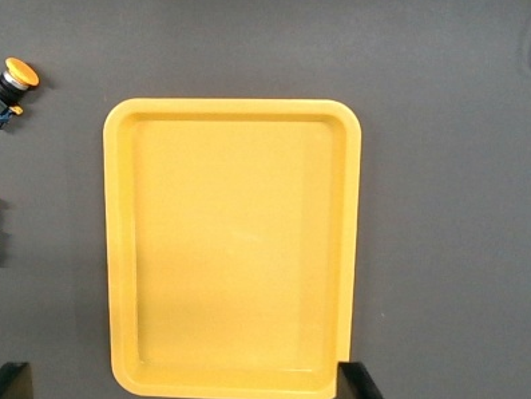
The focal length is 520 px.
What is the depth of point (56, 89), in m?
0.57
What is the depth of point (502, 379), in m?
0.59
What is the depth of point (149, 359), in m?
0.62
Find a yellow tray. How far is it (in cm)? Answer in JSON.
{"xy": [233, 194], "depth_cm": 57.3}
